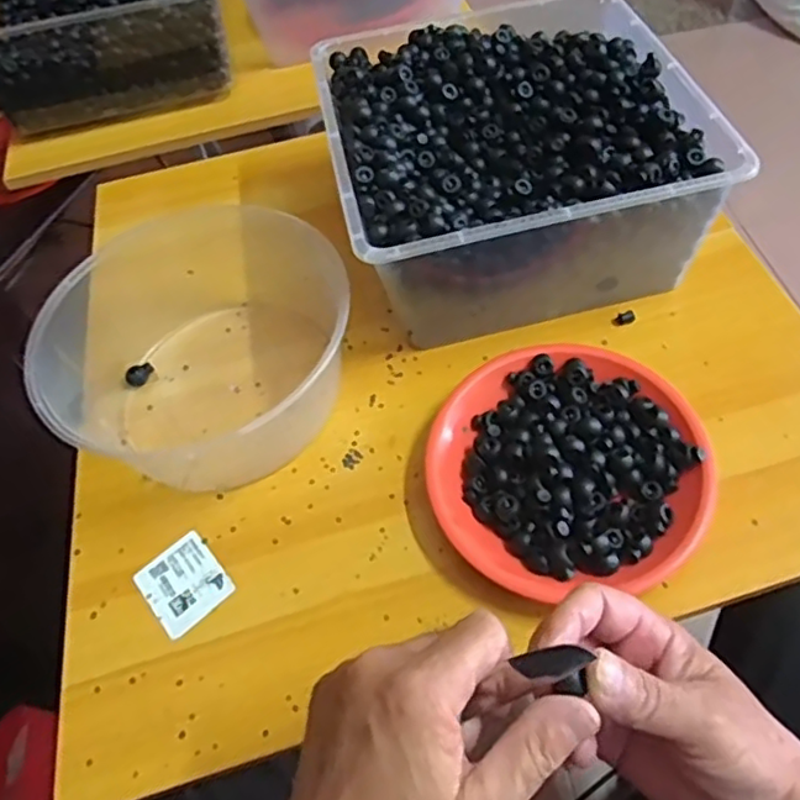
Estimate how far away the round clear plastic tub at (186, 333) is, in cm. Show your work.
Edge pixels: (23, 348), (341, 348)
Physical span: about 25.6 cm
Apparent span = 341 - 23 = 318 px
Focal length: about 720 px
Distance = focal length * physical span / apparent span = 720 * 25.6 / 318 = 58.0 cm
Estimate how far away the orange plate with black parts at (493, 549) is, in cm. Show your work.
Edge pixels: (424, 474), (716, 474)
Physical span: about 21.2 cm
Apparent span = 716 - 424 = 292 px
Distance = focal length * physical span / apparent span = 720 * 21.2 / 292 = 52.3 cm
